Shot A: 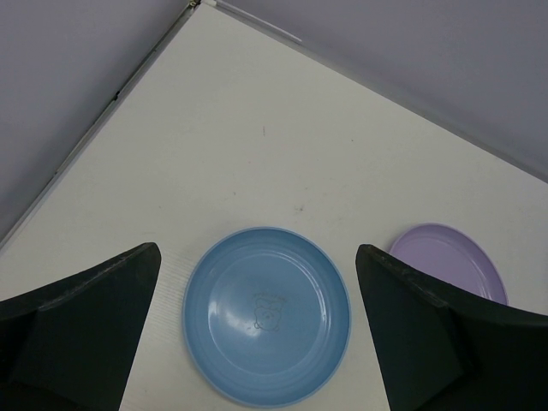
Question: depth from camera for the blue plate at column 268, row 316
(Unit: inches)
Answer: 15.6 in.

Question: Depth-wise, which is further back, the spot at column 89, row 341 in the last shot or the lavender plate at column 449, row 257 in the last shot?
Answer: The lavender plate at column 449, row 257 in the last shot, it's more distant.

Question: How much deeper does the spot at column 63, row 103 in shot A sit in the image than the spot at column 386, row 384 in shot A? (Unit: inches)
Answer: By about 11.8 in.

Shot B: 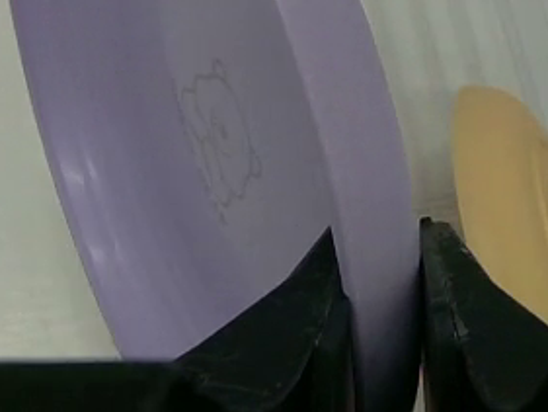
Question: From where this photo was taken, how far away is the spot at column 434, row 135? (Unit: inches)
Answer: Estimated at 20.0 in.

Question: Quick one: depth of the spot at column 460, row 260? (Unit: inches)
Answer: Around 4.5 in.

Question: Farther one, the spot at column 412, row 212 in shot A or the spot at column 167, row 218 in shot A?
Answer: Probably the spot at column 412, row 212 in shot A.

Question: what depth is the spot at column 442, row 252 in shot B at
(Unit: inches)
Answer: Estimated at 4.7 in.

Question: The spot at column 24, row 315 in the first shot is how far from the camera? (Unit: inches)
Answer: The camera is 2.7 in from the spot at column 24, row 315 in the first shot.

